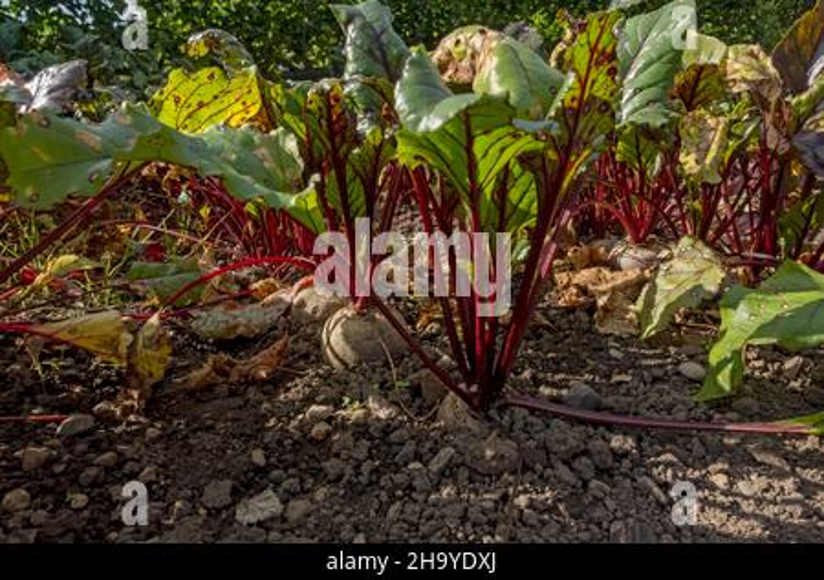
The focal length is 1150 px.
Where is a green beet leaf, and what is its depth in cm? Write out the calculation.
Pixel: (680, 286)
Edges: (639, 326), (711, 251)
Apparent size = sqrt((711 - 639)^2 + (326 - 251)^2) = 104 px
True size: about 10.0 cm
Depth = focal length * true size / apparent size = 1150 * 10.0 / 104 = 110.6 cm
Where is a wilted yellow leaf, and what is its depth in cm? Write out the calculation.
Pixel: (92, 335)
Edges: (30, 326), (130, 341)
Apparent size = sqrt((130 - 30)^2 + (341 - 326)^2) = 101 px
True size: about 9.1 cm
Depth = focal length * true size / apparent size = 1150 * 9.1 / 101 = 103.6 cm
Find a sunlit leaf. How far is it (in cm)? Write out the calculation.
Pixel: (211, 101)
Edges: (149, 103), (262, 99)
Apparent size = sqrt((262 - 149)^2 + (103 - 99)^2) = 113 px
True size: about 11.2 cm
Depth = focal length * true size / apparent size = 1150 * 11.2 / 113 = 114.0 cm
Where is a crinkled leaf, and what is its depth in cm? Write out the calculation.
Pixel: (464, 141)
Edges: (405, 70), (528, 218)
Apparent size = sqrt((528 - 405)^2 + (218 - 70)^2) = 192 px
True size: about 14.9 cm
Depth = focal length * true size / apparent size = 1150 * 14.9 / 192 = 89.2 cm
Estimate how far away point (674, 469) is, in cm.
97.5
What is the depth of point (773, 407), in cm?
106.5
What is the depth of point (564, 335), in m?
1.203
